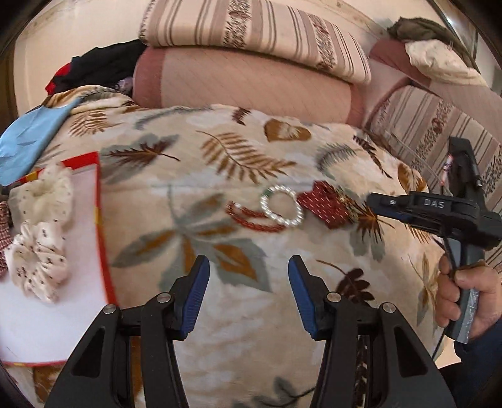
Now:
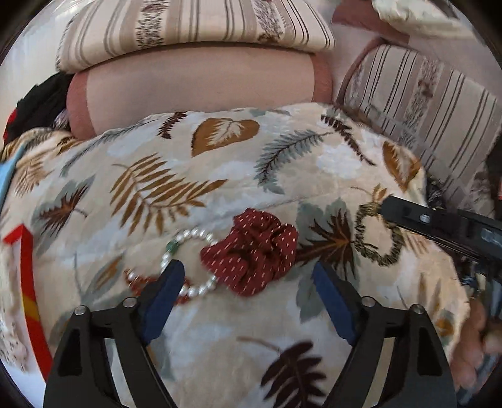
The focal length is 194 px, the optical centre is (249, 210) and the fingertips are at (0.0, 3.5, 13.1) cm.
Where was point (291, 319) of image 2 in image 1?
[349, 254]
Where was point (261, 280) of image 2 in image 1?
[341, 219]
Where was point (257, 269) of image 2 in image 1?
[338, 211]
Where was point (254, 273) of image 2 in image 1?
[337, 214]
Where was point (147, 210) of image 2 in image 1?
[240, 168]
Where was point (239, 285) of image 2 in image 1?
[329, 218]
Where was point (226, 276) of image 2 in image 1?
[320, 211]
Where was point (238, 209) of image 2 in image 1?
[309, 182]
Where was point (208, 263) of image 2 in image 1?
[303, 202]
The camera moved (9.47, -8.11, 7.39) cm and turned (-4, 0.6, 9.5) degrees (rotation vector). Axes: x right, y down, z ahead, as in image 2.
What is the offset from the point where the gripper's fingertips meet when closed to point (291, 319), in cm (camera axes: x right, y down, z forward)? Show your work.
Same point in image 1: (349, 254)
Lens distortion: too large to triangulate
Depth by eye ≈ 15.5 cm
Right of the camera ≈ 3.9 cm
Down from the camera ≈ 10.1 cm
Offset = (right, down, depth) − fingertips = (3.9, 10.1, 15.5) − (0.0, 3.5, 13.1) = (3.9, 6.6, 2.4) cm
If I closed now, would that point be between the fingertips? no
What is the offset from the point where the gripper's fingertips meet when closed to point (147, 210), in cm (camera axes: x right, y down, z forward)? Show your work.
Same point in image 1: (240, 168)
Lens distortion: too large to triangulate
Depth by eye ≈ 21.1 cm
Right of the camera ≈ -12.4 cm
Down from the camera ≈ 0.0 cm
Offset = (right, down, depth) − fingertips = (-12.4, 0.0, 21.1) − (0.0, 3.5, 13.1) = (-12.4, -3.5, 8.0) cm
If I closed now, would that point be between the fingertips? no
